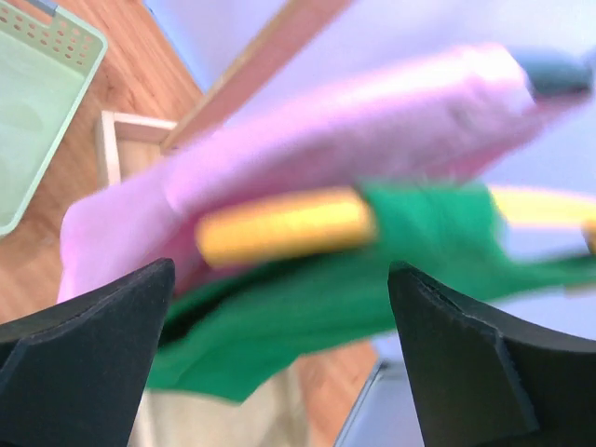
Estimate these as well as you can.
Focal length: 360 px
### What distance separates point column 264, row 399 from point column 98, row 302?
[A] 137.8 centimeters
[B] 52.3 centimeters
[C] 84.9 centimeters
B

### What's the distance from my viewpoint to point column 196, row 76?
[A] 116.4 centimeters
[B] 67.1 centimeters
B

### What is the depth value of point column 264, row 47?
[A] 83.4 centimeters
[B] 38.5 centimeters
B

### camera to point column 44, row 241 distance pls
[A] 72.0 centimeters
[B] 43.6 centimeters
B

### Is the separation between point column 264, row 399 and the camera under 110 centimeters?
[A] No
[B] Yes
B

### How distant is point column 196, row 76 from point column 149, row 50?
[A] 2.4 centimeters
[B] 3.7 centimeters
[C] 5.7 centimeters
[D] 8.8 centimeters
D

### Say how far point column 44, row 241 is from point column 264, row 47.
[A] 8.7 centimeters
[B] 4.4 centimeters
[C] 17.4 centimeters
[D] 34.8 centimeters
D

